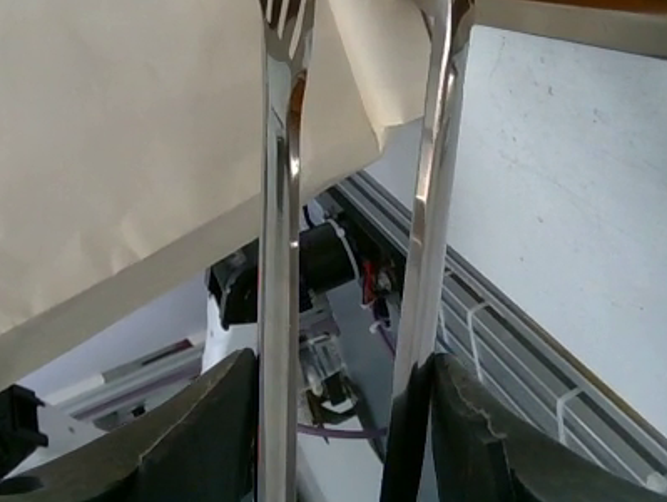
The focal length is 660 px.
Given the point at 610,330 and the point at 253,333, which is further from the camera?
the point at 253,333

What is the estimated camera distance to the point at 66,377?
928mm

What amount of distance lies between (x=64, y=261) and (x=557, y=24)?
230 mm

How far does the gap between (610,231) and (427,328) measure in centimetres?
14.5

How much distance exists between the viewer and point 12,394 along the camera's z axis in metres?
0.594

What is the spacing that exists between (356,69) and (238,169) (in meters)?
0.078

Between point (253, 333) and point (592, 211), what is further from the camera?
point (253, 333)

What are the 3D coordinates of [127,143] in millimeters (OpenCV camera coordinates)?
(-91, -47, 299)

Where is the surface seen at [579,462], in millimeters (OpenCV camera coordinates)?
(32, 28, 82)

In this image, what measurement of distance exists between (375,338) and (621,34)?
607 millimetres

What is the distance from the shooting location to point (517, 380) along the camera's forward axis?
1.335 feet

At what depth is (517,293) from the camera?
0.351 metres

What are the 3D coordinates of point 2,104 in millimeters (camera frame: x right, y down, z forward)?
(-136, -60, 279)

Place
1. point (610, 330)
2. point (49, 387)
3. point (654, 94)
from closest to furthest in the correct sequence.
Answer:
point (654, 94) → point (610, 330) → point (49, 387)

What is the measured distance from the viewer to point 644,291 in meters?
0.244

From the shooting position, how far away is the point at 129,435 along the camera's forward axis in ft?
0.308

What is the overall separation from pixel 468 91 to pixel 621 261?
116mm

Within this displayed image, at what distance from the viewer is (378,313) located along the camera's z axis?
2.213ft

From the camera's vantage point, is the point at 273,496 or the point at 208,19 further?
the point at 208,19

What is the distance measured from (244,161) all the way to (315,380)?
3.086 ft

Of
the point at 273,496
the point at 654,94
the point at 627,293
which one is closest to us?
the point at 273,496

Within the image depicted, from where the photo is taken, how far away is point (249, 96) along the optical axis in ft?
1.024

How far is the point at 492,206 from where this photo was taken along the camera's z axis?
0.341 metres
